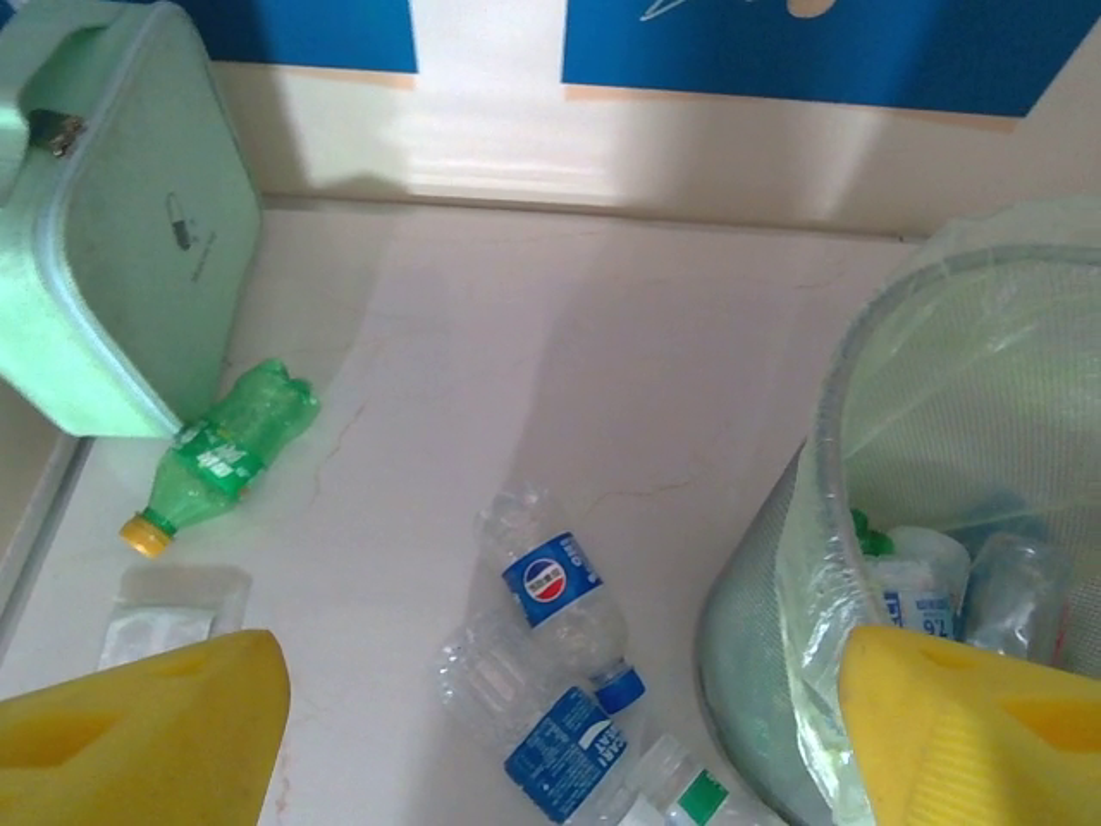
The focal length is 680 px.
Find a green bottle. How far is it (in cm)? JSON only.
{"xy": [215, 456], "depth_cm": 46.6}
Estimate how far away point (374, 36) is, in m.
0.56
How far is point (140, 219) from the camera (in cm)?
42.4
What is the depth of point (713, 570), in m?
0.50
